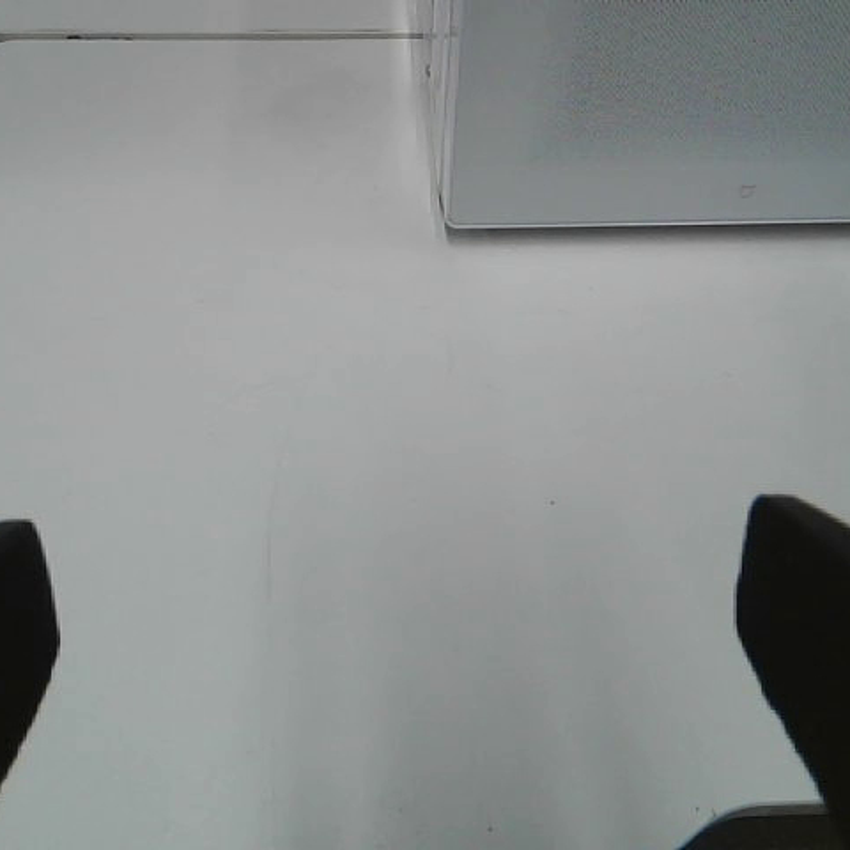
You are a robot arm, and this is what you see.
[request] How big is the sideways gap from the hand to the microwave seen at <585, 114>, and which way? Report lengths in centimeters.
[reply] right 10.6
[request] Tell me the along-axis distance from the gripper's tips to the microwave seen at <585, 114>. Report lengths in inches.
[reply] 15.4
